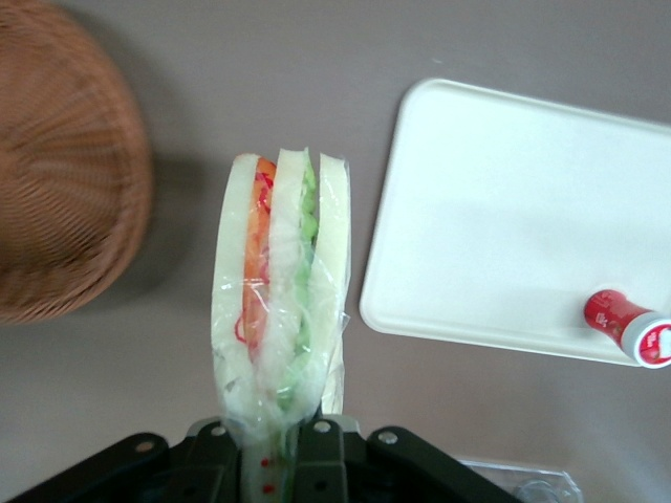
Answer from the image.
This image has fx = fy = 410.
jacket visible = no
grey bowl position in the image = not in view
